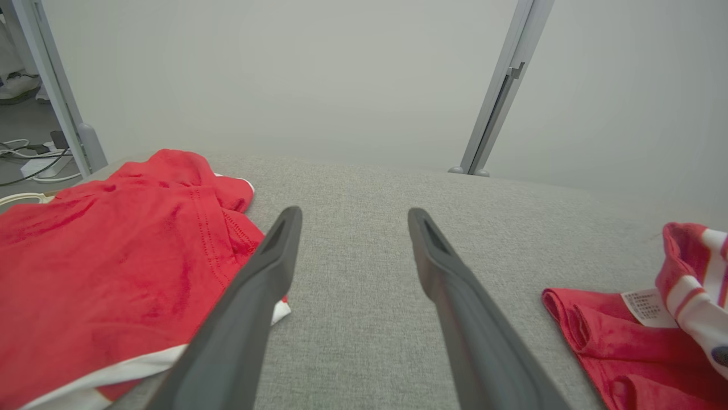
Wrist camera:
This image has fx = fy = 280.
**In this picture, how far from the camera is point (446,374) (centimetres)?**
Roughly 17.1 centimetres

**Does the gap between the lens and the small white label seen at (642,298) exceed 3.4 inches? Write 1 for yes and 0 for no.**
1

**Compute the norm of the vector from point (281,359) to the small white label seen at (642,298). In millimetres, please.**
Roughly 262 millimetres

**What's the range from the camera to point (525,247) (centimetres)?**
Roughly 27.8 centimetres

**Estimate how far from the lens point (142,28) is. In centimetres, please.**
Roughly 56.4 centimetres

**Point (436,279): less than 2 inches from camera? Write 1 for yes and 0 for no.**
0

